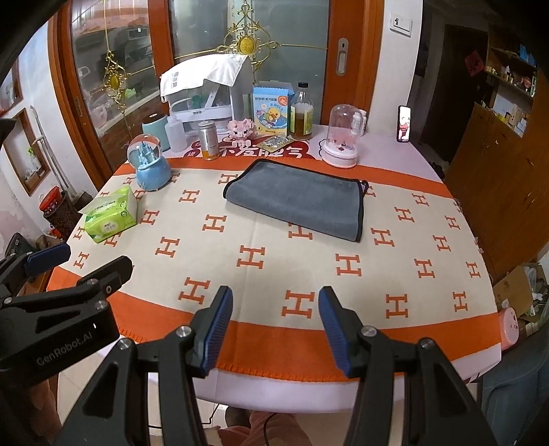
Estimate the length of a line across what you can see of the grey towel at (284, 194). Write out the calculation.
True span ≈ 29.4 cm
Endpoints: (229, 182), (363, 212)
Span in pixels = √((363 − 229)² + (212 − 182)²) = 137 px
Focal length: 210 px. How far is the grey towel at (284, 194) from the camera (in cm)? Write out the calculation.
Distance = focal length × true span / span in pixels = 210 × 29.4 / 137 = 45.1 cm
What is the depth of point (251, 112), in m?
0.777
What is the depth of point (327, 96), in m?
0.669
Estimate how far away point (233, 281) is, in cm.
33.8
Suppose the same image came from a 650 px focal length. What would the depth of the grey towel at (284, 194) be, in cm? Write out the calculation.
Distance = focal length × true span / span in pixels = 650 × 29.4 / 137 = 139.5 cm
